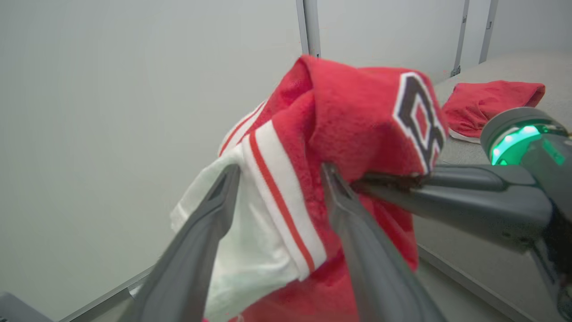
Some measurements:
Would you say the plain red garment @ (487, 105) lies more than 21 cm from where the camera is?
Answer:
yes
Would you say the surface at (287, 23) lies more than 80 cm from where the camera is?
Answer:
no
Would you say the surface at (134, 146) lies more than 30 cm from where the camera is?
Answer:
yes
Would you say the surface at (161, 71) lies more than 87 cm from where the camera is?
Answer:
no
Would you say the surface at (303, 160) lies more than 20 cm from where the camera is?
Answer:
no
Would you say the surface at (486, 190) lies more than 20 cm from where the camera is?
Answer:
no
